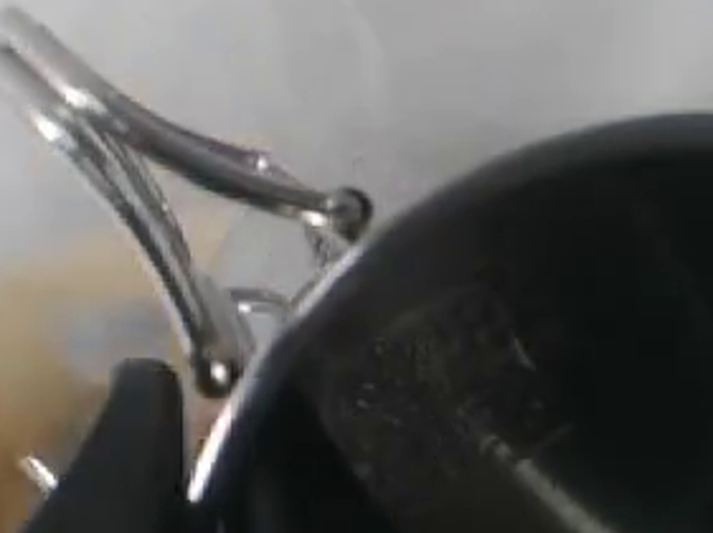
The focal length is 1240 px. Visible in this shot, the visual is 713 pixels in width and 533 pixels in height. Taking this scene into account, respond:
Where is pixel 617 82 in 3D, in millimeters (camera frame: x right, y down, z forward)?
(115, -82, 571)

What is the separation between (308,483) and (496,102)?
19.16 inches

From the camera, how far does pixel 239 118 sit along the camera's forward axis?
546 mm

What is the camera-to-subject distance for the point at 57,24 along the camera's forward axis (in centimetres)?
49.5

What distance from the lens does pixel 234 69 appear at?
527 millimetres

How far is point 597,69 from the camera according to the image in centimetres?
56.5

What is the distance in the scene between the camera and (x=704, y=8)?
21.78 inches

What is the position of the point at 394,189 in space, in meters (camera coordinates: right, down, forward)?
(0.018, -0.036, 0.591)

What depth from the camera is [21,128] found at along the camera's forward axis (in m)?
0.525

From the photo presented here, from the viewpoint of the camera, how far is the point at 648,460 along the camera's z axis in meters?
0.160

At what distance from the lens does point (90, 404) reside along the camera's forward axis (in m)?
0.425

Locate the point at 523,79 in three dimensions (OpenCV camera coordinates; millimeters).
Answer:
(74, -83, 562)

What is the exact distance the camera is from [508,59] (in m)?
0.553
